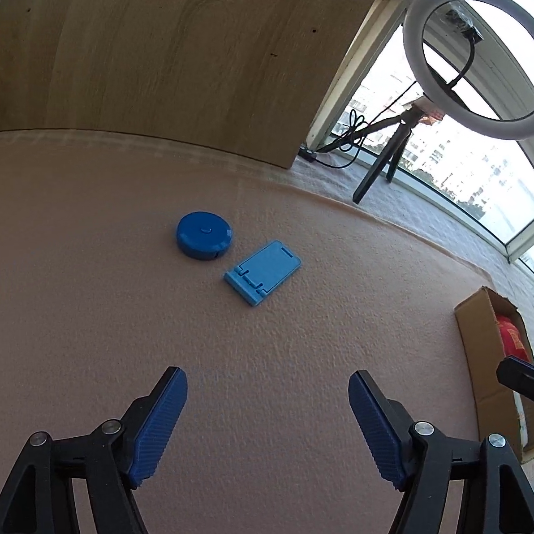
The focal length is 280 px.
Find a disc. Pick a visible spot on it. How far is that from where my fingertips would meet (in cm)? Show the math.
Where the fingertips would meet: pixel (267, 368), depth: about 13.1 cm
Disc: pixel (204, 235), depth: about 23.0 cm
Ahead = object depth - fingertip depth = 23.0 - 13.1 = 9.9 cm
Right of the fingertips: about -5.5 cm
Down from the fingertips: about -8.8 cm
Distance = sqrt(ahead^2 + right^2 + down^2) = sqrt(9.9^2 + (-5.5)^2 + (-8.8)^2) = 14.3 cm
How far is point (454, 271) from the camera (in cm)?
42.8
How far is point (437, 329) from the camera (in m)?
0.31
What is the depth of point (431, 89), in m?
0.27
